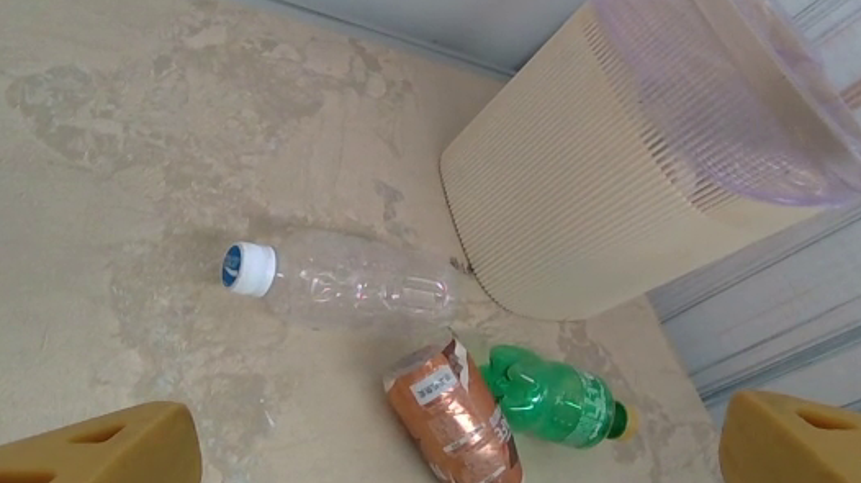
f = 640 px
Q1. Estimate how far the white cap seen at (x=249, y=264) sits to the left or right of the gripper tips. Give it in inches. No need to be exact. Answer in a sentence.
A1. Taken left-right from the claw, the white cap seen at (x=249, y=264) is located 5 inches left.

Q2. From the fingertips, how far forward (along the gripper axis) is the white cap seen at (x=249, y=264)? Give it in inches. No need to be exact. Answer in a sentence.
A2. Ignoring sideways offset, the white cap seen at (x=249, y=264) is ahead of the fingertips along the tool axis by 10 inches.

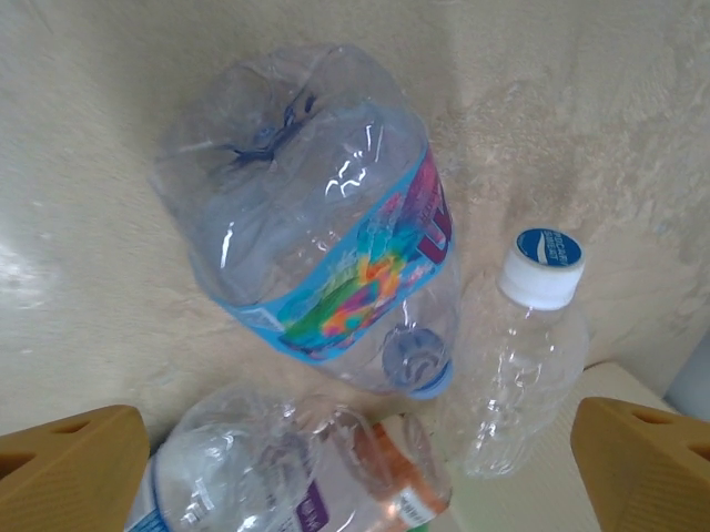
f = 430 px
Q3. Estimate how far the bottle seen at (x=524, y=344) sits to the left or right of the gripper tips. Give it in inches. No need to be exact. Answer in a sentence.
A3. Taken left-right from the claw, the bottle seen at (x=524, y=344) is located 3 inches right.

Q4. From the fingertips, how far forward (along the gripper axis) is the bottle seen at (x=524, y=344)? Give it in inches. No need to be exact. Answer in a sentence.
A4. Ignoring sideways offset, the bottle seen at (x=524, y=344) is ahead of the fingertips along the tool axis by 3 inches.

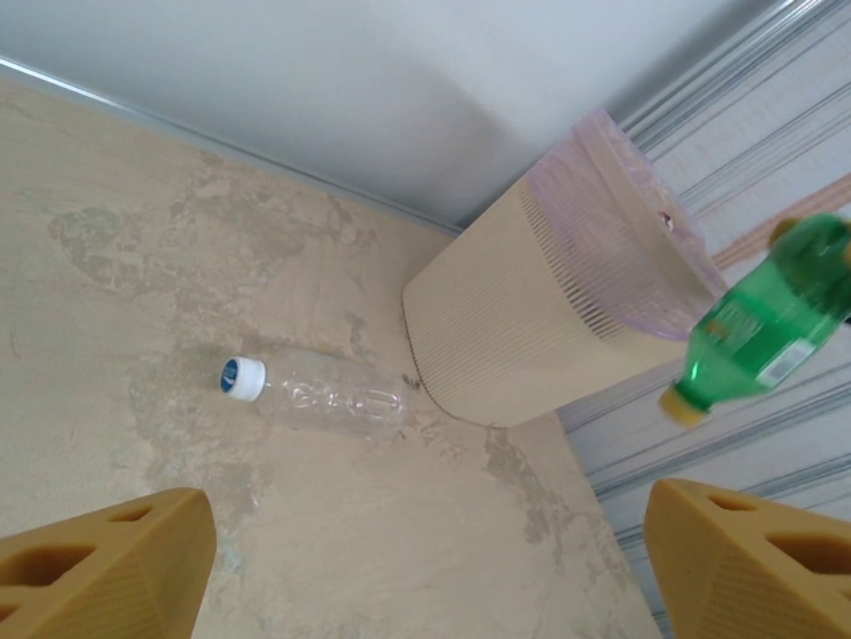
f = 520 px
Q5. Estimate how far the green bottle seen at (x=778, y=316) sits to the left or right of the gripper tips. Give it in inches. No need to be exact. Answer in a sentence.
A5. Taken left-right from the claw, the green bottle seen at (x=778, y=316) is located 9 inches right.

Q6. From the fingertips, how far forward (along the gripper axis) is the white cap seen at (x=243, y=376)? Give it in inches. No need to be exact. Answer in a sentence.
A6. Ignoring sideways offset, the white cap seen at (x=243, y=376) is ahead of the fingertips along the tool axis by 10 inches.

